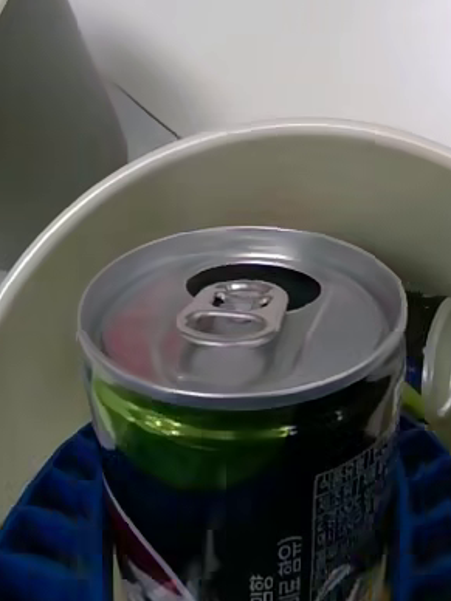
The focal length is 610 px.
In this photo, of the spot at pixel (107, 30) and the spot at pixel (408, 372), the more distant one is the spot at pixel (107, 30).
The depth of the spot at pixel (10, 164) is 11.5 inches.
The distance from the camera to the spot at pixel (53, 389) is 9.2 inches.
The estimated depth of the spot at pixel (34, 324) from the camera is 8.3 inches.
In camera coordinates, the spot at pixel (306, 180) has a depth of 8.6 inches.
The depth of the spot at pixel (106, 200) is 7.9 inches.
